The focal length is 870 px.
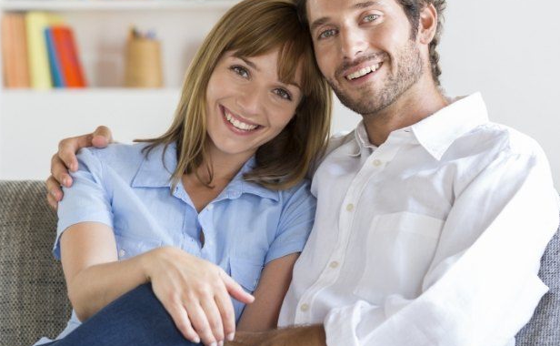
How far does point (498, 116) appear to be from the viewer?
318cm

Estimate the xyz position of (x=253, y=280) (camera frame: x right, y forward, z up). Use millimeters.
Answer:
(-50, 1614, -199)

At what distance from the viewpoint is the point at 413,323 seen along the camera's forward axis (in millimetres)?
1291

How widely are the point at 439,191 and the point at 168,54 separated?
2271 mm

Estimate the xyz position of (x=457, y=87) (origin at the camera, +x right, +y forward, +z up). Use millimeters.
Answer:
(643, 3179, 308)

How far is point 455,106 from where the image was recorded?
5.16ft

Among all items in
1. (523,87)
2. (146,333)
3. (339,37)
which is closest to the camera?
(146,333)

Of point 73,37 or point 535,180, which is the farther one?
point 73,37

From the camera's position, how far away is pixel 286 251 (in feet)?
5.27

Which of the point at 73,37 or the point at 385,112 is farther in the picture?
the point at 73,37

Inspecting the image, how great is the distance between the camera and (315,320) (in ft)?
4.84

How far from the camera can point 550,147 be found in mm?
3144

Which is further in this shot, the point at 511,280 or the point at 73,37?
the point at 73,37

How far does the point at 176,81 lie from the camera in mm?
3562

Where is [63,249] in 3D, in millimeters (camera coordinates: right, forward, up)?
(-378, 1504, -134)

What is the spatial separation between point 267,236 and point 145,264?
36cm

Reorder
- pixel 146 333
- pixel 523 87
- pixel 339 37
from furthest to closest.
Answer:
pixel 523 87 → pixel 339 37 → pixel 146 333

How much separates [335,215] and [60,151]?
54cm

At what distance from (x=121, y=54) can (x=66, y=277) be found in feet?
7.30

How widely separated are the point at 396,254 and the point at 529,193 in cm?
23

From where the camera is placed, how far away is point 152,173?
5.37ft

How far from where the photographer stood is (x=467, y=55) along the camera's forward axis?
3165mm

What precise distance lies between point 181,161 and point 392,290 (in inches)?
19.6
